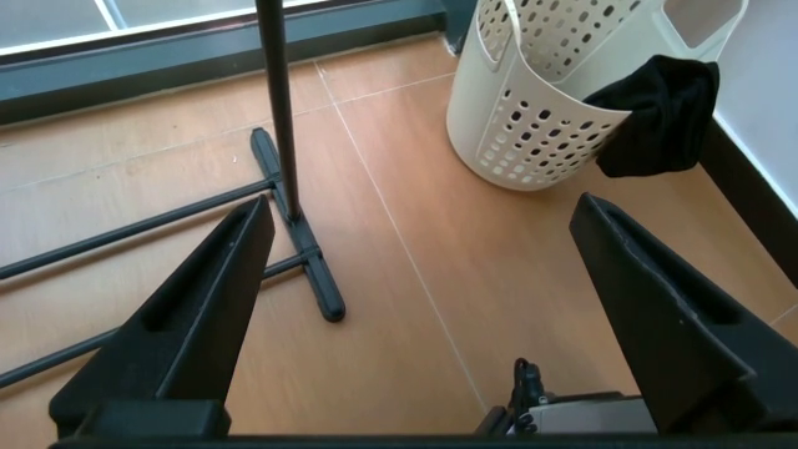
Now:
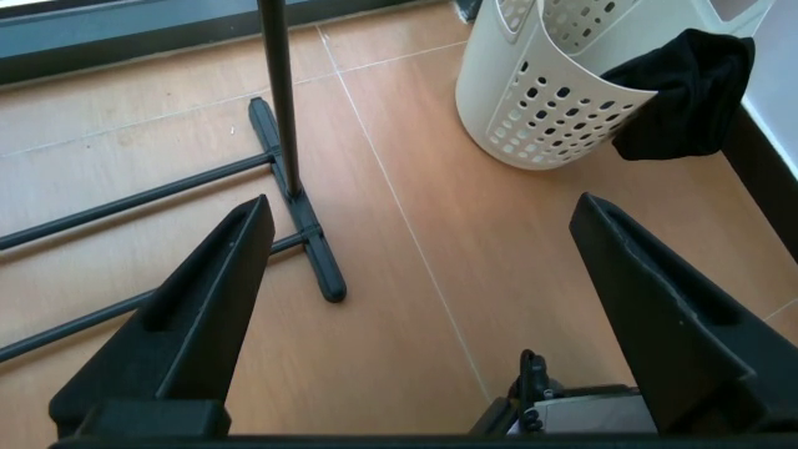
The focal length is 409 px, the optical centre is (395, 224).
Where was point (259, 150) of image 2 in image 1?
[261, 177]
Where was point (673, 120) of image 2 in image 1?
[650, 138]
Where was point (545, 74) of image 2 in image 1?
[527, 98]
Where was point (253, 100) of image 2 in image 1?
[255, 130]
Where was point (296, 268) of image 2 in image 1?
[296, 289]
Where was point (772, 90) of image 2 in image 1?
[748, 111]
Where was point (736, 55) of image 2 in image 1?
[702, 78]
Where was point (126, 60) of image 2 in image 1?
[135, 96]
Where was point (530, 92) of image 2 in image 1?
[514, 116]
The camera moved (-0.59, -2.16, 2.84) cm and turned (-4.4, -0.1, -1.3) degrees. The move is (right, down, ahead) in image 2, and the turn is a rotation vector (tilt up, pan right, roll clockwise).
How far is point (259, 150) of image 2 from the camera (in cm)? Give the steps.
Match in image 1: (261, 177)
Lens distortion: small
With the camera's turn undone = (261, 177) rotated by (4.4, 0.1, 1.3) degrees = (262, 142)
Parallax in y = 142 - 150 = -8 px, too small to triangulate
Estimated depth ≈ 80.2 cm
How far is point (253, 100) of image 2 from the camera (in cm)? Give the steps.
Match in image 1: (255, 130)
Lens distortion: small
With the camera's turn undone = (255, 130) rotated by (4.4, 0.1, 1.3) degrees = (255, 93)
Parallax in y = 93 - 100 = -7 px, too small to triangulate
Estimated depth ≈ 81.5 cm
